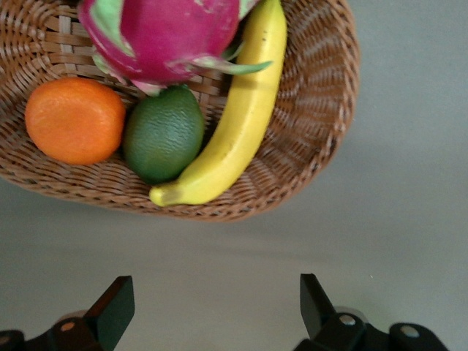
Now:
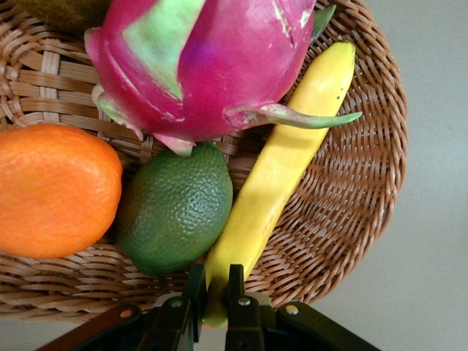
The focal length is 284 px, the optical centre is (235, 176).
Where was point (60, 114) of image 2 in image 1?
[76, 64]
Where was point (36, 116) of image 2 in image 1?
[60, 67]
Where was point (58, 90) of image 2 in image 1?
[72, 46]
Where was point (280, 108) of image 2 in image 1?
[210, 59]
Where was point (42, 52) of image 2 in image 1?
[58, 16]
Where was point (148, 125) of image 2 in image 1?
[125, 74]
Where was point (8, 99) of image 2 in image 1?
[41, 54]
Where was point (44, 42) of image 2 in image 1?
[58, 8]
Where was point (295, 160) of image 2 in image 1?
[248, 99]
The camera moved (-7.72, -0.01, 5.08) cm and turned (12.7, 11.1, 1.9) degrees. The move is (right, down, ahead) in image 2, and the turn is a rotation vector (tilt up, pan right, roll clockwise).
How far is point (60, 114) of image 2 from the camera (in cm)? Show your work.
Same point in image 1: (76, 64)
Lens distortion: small
Without the rotation = (76, 64) rotated by (-12.7, -11.1, -1.9) degrees = (4, 128)
Shift in x = 4 - 60 = -56 px
Pixels from centre = 4 - 235 = -231 px
Depth = (focal length × move right - pixels from centre × move ahead) / shift = (284 × (-7.72) - (-231) × 5.08) / (-56) = (-2192.48 - (-1173.48)) / (-56) = -1019 / (-56) = 18.2 cm
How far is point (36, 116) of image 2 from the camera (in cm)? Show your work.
Same point in image 1: (60, 67)
Lens distortion: small
Without the rotation = (60, 67) rotated by (-12.7, -11.1, -1.9) degrees = (-16, 131)
Shift in x = -16 - 36 = -52 px
Pixels from centre = -16 - 235 = -251 px
Depth = (focal length × move right - pixels from centre × move ahead) / shift = (284 × (-7.72) - (-251) × 5.08) / (-52) = (-2192.48 - (-1275.08)) / (-52) = -917.4 / (-52) = 17.6 cm
